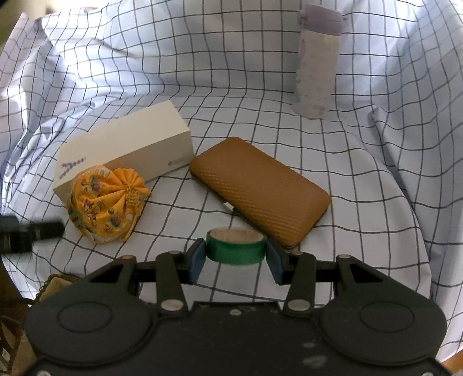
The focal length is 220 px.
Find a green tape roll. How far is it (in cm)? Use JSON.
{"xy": [229, 245], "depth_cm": 12.2}
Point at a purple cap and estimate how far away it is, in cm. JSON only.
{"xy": [315, 18], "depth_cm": 20.3}
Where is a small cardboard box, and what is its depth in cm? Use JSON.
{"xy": [150, 140], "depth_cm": 22.0}
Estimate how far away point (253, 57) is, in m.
0.331
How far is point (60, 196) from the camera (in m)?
0.188
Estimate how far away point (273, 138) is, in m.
0.292
